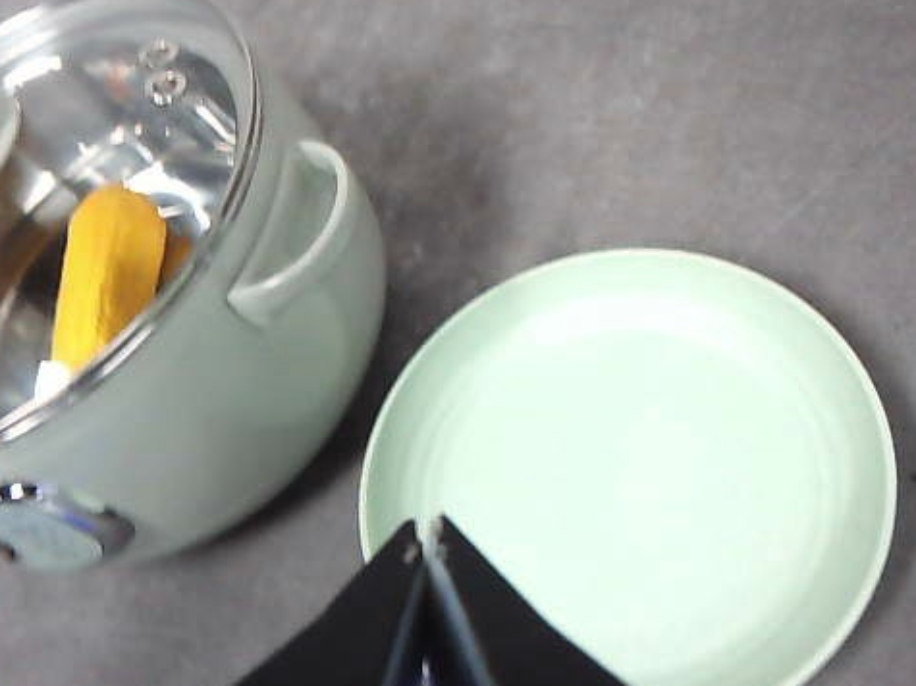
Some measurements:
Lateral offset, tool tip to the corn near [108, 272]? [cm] Close to 14.2 cm to the left.
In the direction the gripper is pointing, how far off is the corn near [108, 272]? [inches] 10.5 in more.
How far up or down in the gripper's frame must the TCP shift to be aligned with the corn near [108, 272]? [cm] You'd move 2.7 cm down.
